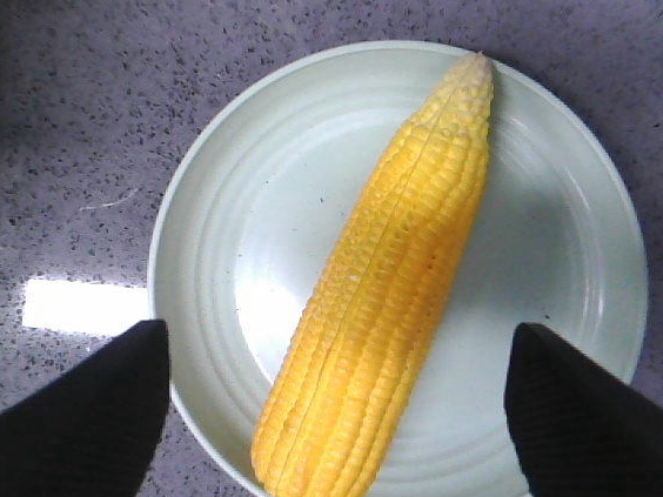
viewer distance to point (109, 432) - 91 mm
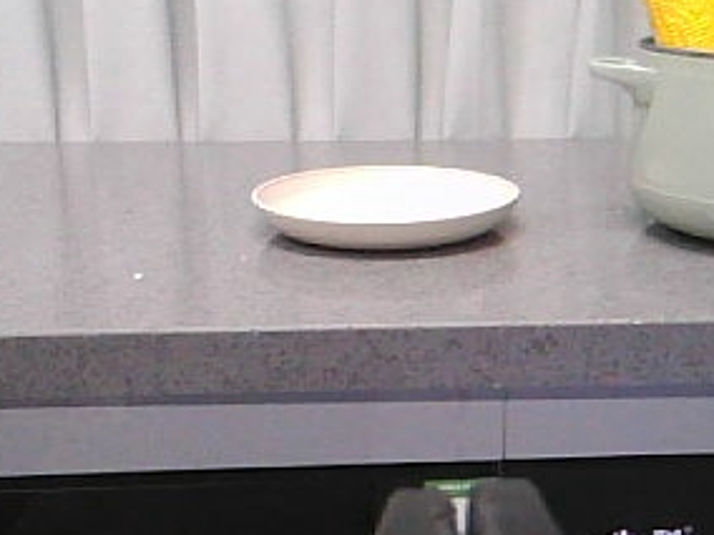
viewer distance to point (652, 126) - 836 mm
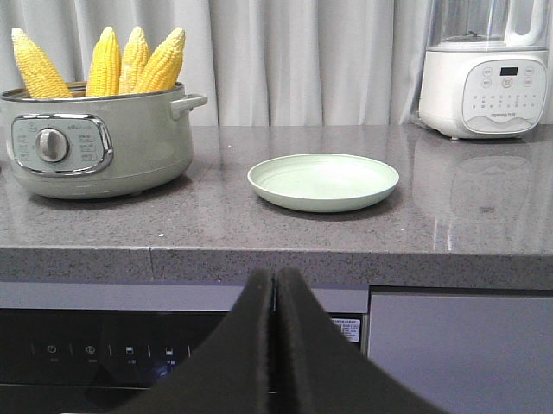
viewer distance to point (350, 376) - 69 mm
